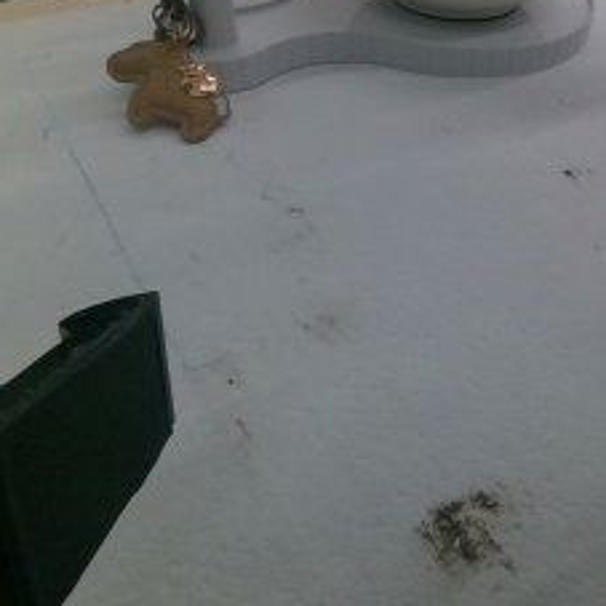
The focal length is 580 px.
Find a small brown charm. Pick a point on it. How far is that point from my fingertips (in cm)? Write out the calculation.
Where the fingertips would meet: at (436, 323), depth: about 11.4 cm
Small brown charm: at (177, 97), depth: about 24.4 cm
Ahead = object depth - fingertip depth = 24.4 - 11.4 = 13.0 cm
Right of the fingertips: about -9.8 cm
Down from the fingertips: about -8.7 cm
Total distance = sqrt(ahead^2 + right^2 + down^2) = sqrt(13.0^2 + (-9.8)^2 + (-8.7)^2) = 18.5 cm
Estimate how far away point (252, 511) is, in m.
0.14
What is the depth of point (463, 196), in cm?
22.8
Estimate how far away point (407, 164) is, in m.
0.24
